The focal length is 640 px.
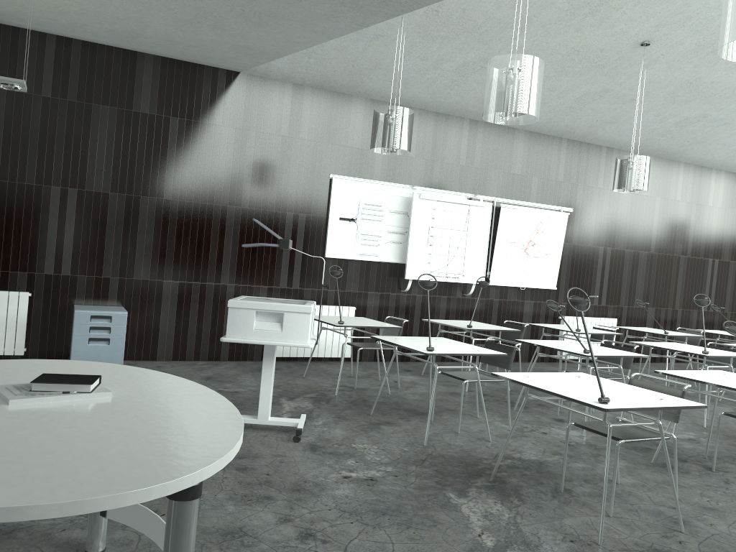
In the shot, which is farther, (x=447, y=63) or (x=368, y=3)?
(x=447, y=63)

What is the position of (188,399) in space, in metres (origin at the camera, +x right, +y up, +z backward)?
(-0.59, -0.41, -2.11)

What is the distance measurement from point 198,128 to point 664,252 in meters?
7.40

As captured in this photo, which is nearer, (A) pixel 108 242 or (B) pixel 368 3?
(B) pixel 368 3

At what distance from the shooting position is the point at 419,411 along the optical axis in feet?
18.0

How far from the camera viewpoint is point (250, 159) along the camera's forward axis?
23.7 feet

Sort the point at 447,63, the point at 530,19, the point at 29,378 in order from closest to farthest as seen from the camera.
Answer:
the point at 29,378 < the point at 530,19 < the point at 447,63

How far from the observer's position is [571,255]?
932 cm

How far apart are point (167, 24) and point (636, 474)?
4734mm

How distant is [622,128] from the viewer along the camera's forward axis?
895 cm

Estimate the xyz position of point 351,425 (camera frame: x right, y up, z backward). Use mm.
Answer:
(-123, -1137, -4836)

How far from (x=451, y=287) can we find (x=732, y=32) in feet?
19.6

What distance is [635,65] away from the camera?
741cm

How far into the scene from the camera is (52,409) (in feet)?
6.08

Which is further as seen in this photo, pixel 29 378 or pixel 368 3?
pixel 368 3

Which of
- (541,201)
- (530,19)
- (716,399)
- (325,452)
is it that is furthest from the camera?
(541,201)

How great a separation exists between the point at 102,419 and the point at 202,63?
5.89m

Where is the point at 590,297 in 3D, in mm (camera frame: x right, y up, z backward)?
(3327, -328, -9533)

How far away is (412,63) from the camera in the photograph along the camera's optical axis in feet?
23.5

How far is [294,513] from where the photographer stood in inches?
123

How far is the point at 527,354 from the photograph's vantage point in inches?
358

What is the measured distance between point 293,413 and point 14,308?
317 cm

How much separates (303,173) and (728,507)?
5.40 m
